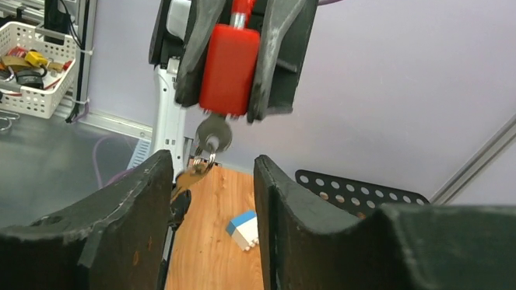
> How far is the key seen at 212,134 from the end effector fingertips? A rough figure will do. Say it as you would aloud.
Two centimetres
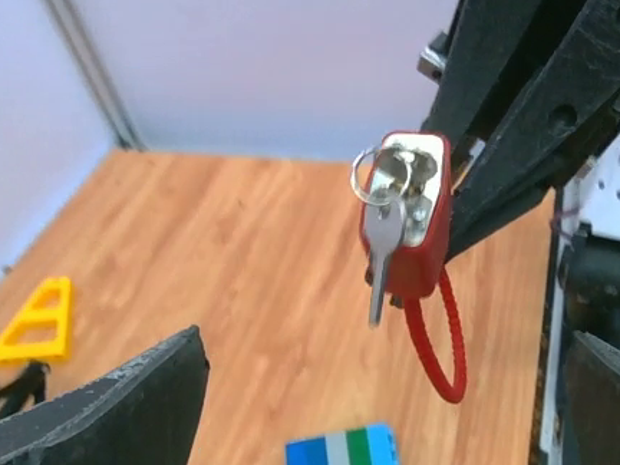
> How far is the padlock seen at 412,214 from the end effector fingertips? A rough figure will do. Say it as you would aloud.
Three centimetres
